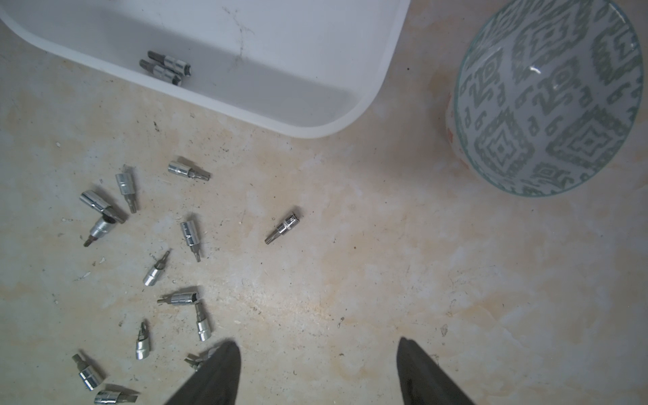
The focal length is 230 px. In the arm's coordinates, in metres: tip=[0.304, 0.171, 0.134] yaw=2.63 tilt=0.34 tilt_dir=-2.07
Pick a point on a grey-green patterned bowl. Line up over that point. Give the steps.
Grey-green patterned bowl: at (543, 106)
Going straight down, the gripper lands at: (321, 253)
Error right in the image ~ 0.177 m
Error up in the image ~ 0.120 m
Image right, in the arm's axes = (cos(yaw), sin(yaw)) = (cos(2.63), sin(2.63)) = (-0.872, 0.490)
Image up, in the arm's axes = (-sin(yaw), cos(yaw)) = (-0.490, -0.872)
Move = error right * image right + error up * image up = 0.177 * (-0.872, 0.490) + 0.120 * (-0.490, -0.872) = (-0.213, -0.018) m
Goal = tip + move = (0.304, 0.171) + (-0.213, -0.018) = (0.091, 0.153) m
Length of the move = sqrt((-0.213)**2 + (-0.018)**2) = 0.214 m
Lined up before the move (within 0.02 m)? 0.214 >= 0.02, so no
